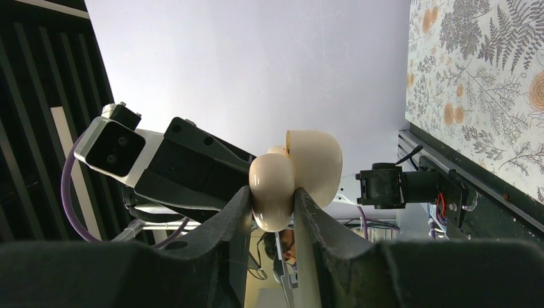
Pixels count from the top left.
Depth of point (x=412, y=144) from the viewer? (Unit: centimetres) 69 cm
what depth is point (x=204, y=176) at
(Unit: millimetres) 231 mm
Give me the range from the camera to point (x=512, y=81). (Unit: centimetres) 33 cm
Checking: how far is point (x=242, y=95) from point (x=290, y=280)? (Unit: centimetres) 59 cm
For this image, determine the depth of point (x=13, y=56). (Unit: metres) 1.81 m
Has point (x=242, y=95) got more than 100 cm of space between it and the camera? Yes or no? no
